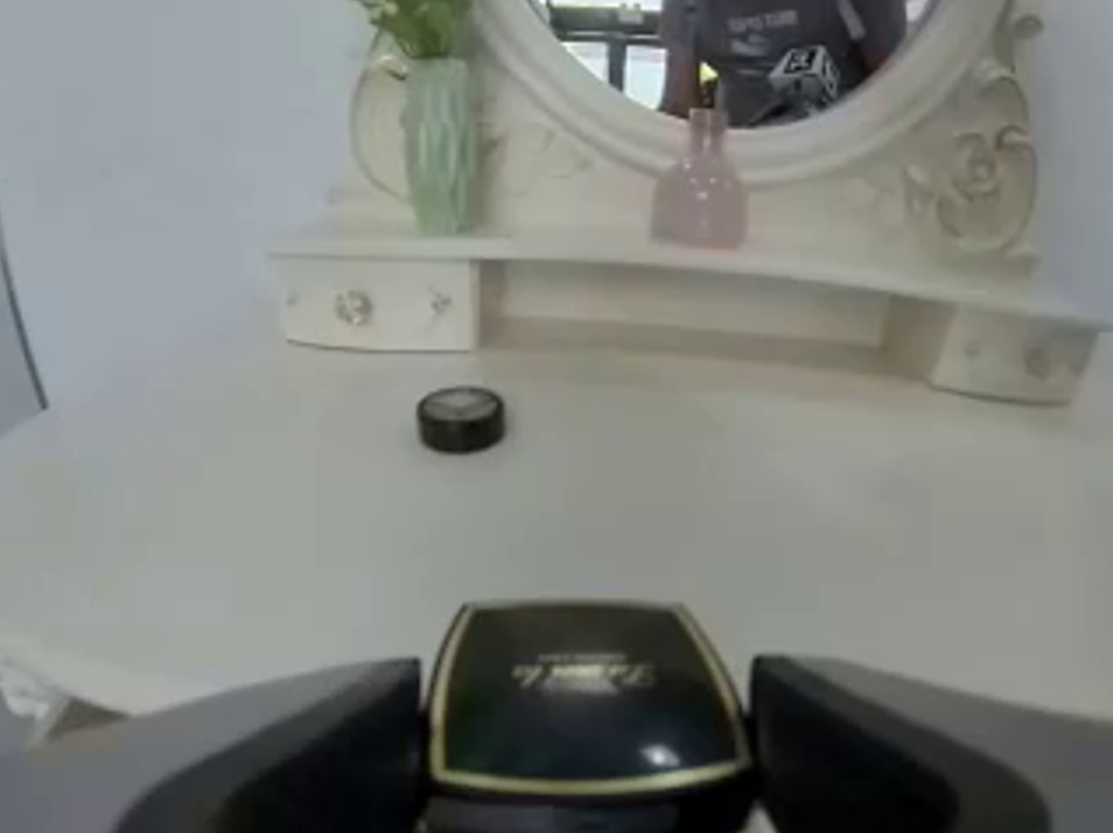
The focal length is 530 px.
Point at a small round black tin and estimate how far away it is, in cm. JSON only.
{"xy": [460, 421], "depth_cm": 27.5}
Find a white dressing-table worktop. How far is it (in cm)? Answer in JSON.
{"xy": [922, 526], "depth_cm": 23.6}
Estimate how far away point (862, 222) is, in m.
0.446
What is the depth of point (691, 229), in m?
0.391
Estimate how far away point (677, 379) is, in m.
0.385
